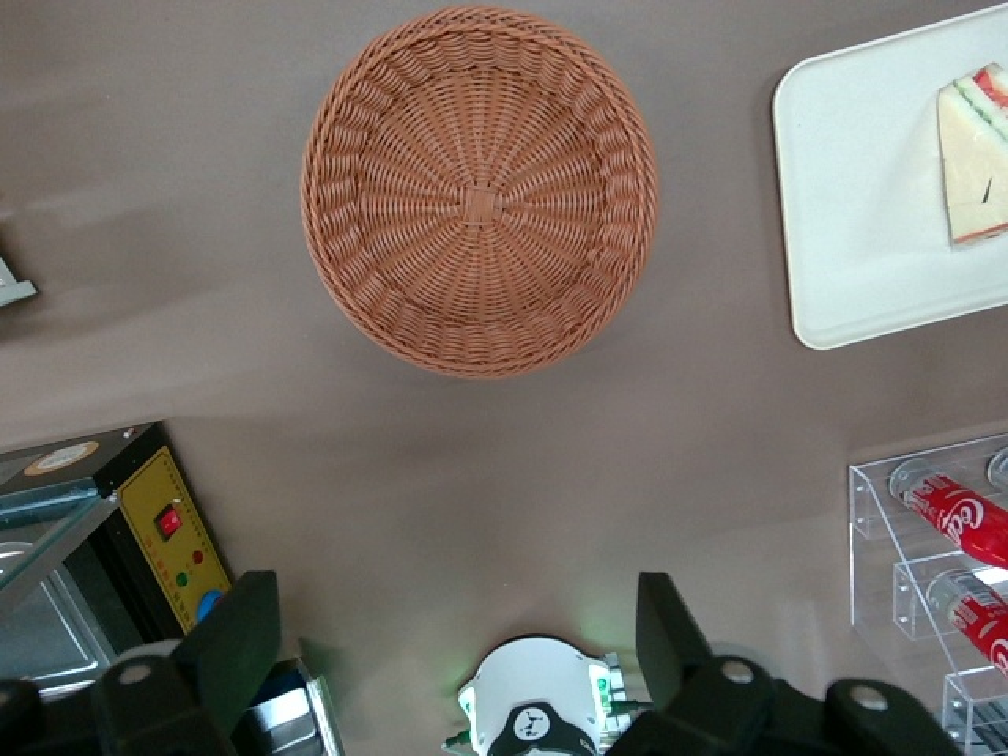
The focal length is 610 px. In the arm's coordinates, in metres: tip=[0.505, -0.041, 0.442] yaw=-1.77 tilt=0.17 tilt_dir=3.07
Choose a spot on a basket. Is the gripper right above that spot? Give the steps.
Basket: at (479, 188)
Going straight down, the gripper lands at: (481, 291)
Offset right in the picture ~ 0.000 m
Offset up in the picture ~ 0.092 m
Picture right, in the arm's axes = (cos(yaw), sin(yaw)) = (cos(-1.77), sin(-1.77)) = (-0.198, -0.980)
Picture up, in the arm's axes = (-sin(yaw), cos(yaw)) = (0.980, -0.198)
Move = offset right * picture right + offset up * picture up = 0.000 * (-0.198, -0.980) + 0.092 * (0.980, -0.198) = (0.090, -0.018) m
New position = tip + move = (0.505, -0.041) + (0.090, -0.018) = (0.595, -0.059) m
Distance to move = sqrt(0.090**2 + (-0.018)**2) = 0.092 m
Lined up (within 0.02 m)? 0.092 >= 0.02, so no
